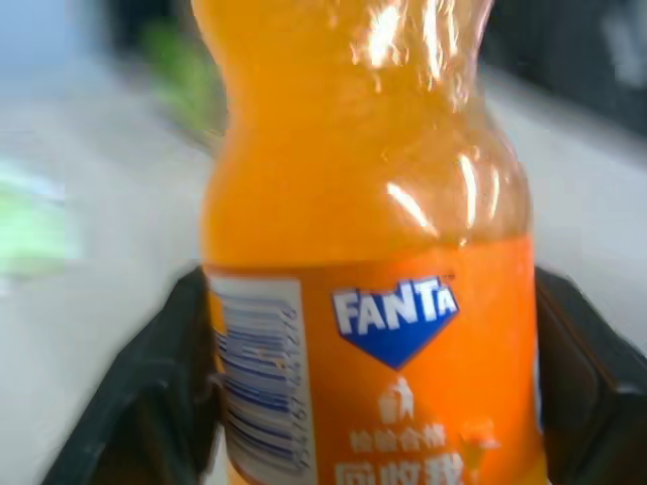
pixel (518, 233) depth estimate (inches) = 2.6
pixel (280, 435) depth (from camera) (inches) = 2.4
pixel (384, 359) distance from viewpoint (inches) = 2.2
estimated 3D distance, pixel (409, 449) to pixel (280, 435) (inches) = 0.8
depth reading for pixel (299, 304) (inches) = 2.2
